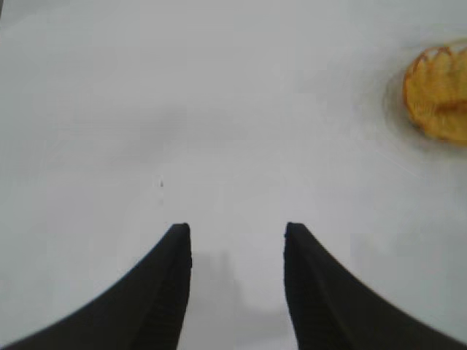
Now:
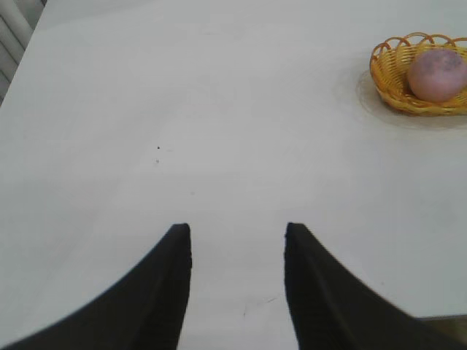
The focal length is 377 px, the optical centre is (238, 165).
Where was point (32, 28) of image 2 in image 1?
out of view
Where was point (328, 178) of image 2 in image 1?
[348, 227]
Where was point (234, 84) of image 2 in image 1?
[243, 101]
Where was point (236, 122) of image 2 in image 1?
[247, 155]
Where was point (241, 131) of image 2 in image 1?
[253, 167]
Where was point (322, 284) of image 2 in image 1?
on the gripper
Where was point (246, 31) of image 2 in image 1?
[255, 17]
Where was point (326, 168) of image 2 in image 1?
[346, 213]
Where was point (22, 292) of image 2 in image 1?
out of view
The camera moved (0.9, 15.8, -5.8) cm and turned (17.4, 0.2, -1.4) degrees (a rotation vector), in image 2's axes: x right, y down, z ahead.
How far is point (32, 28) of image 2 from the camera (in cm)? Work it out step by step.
Same point in image 1: out of view, so can't triangulate
Depth ≈ 58.4 cm
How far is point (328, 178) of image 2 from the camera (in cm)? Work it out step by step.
Same point in image 1: (348, 227)
Lens distortion: small
Corrected for the turn = (348, 227) rotated by (-17.4, -0.2, 1.4) degrees = (355, 358)
Disparity in y = 358 - 178 = 180 px
Pixels from centre = 358 - 165 = 193 px
Depth = (focal length × move down - pixels from centre × move ahead) / disparity = (377 × 15.8 - 193 × (-5.8)) / 180 = (5956.6 - (-1119.4)) / 180 = 7076 / 180 = 39.3 cm
